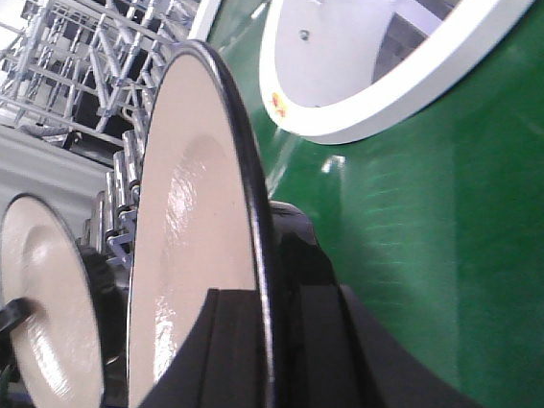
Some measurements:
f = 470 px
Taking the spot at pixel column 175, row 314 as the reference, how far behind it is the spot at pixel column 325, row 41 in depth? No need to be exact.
approximately 60 cm
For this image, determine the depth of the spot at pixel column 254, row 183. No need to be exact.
approximately 10 cm
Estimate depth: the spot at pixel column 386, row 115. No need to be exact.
approximately 51 cm
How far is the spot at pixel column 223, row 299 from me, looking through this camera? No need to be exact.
approximately 11 cm
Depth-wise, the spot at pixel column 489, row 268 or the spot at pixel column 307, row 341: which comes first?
the spot at pixel column 307, row 341
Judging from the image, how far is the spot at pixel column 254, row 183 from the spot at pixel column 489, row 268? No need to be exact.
approximately 33 cm
